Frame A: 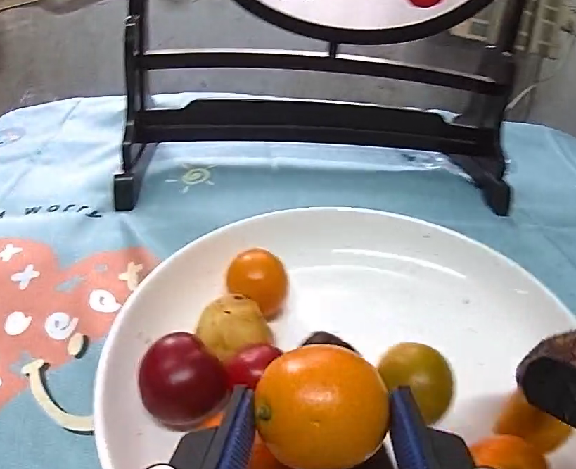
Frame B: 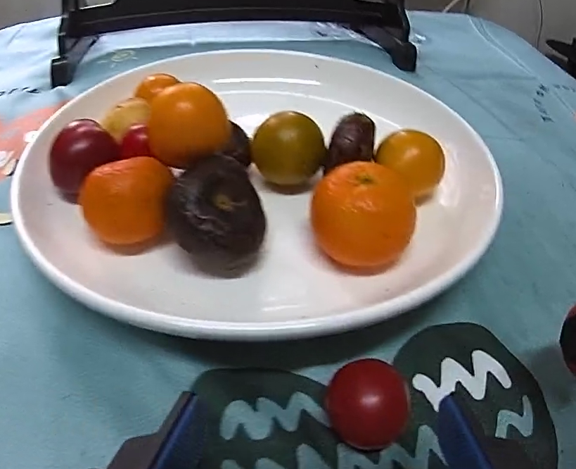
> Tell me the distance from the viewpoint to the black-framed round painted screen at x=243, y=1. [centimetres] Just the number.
40.7
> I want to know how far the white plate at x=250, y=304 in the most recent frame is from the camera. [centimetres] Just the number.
17.0
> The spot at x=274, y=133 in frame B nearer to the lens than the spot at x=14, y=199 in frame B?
no
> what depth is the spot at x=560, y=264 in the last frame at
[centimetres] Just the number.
21.2
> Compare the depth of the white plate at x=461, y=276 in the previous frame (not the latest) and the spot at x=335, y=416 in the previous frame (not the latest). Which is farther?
white plate at x=461, y=276 in the previous frame (not the latest)
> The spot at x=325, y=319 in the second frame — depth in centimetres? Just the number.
13.2
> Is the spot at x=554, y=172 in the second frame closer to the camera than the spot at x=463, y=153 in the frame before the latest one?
yes
